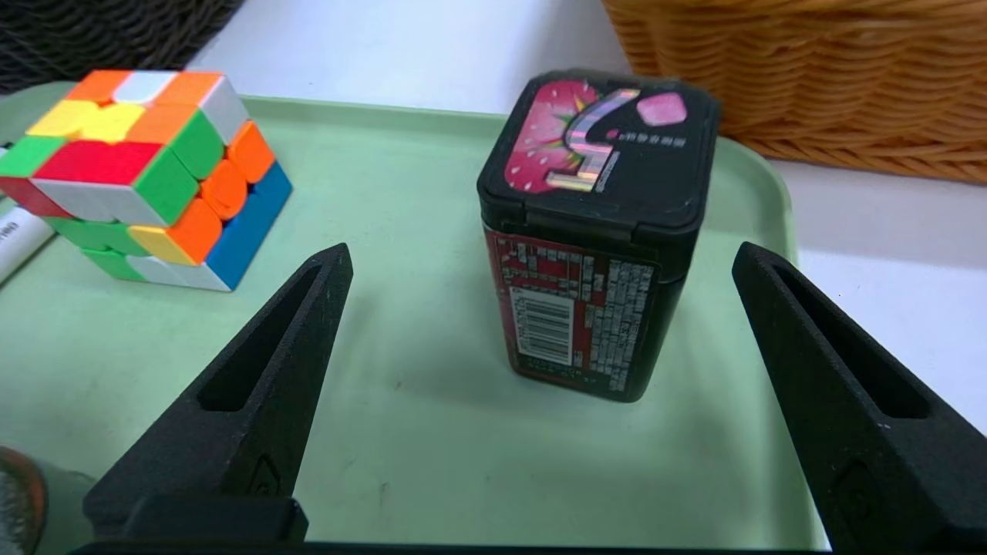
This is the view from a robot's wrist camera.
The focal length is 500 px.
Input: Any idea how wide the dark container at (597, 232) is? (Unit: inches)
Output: roughly 1.7 in
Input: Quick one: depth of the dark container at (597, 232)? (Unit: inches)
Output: Around 3.7 in.
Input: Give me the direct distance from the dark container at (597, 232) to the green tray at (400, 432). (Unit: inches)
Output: It comes to 3.8 in.
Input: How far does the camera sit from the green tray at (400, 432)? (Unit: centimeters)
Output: The green tray at (400, 432) sits about 15.6 cm away.
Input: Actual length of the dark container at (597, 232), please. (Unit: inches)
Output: My estimate is 3.5 in.
